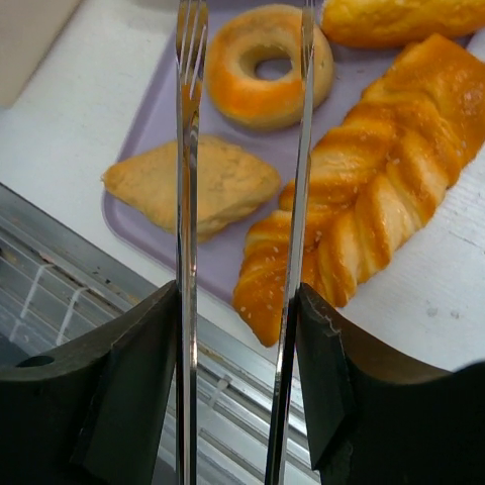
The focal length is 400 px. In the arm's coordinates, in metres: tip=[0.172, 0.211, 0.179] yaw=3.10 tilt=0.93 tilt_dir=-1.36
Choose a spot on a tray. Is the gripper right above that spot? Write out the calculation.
Tray: pixel (359, 68)
Where the gripper would land: (305, 272)
Gap right in the picture ≈ 0.032 m
Gap up in the picture ≈ 0.151 m
Picture right, in the arm's axes = (cos(yaw), sin(yaw)) = (cos(3.10), sin(3.10)) = (-0.999, 0.042)
Picture up, in the arm's axes = (-sin(yaw), cos(yaw)) = (-0.042, -0.999)
Move = gap right × picture right + gap up × picture up = 0.032 × (-0.999, 0.042) + 0.151 × (-0.042, -0.999) = (-0.038, -0.150) m
Goal = tip + move = (0.172, 0.211) + (-0.038, -0.150) = (0.134, 0.061) m
Distance to move = √((-0.038)² + (-0.150)²) = 0.155 m
Lined up (within 0.02 m)? 0.155 ≥ 0.02, so no
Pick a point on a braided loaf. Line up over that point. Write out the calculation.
Braided loaf: pixel (386, 167)
Where the gripper would land: (305, 272)
Gap right in the picture ≈ 0.052 m
Gap up in the picture ≈ 0.069 m
Picture right, in the arm's axes = (cos(yaw), sin(yaw)) = (cos(3.10), sin(3.10)) = (-0.999, 0.042)
Picture up, in the arm's axes = (-sin(yaw), cos(yaw)) = (-0.042, -0.999)
Move = gap right × picture right + gap up × picture up = 0.052 × (-0.999, 0.042) + 0.069 × (-0.042, -0.999) = (-0.055, -0.067) m
Goal = tip + move = (0.172, 0.211) + (-0.055, -0.067) = (0.117, 0.144) m
Distance to move = √((-0.055)² + (-0.067)²) = 0.087 m
Already lined up (within 0.02 m)? 0.087 ≥ 0.02, so no
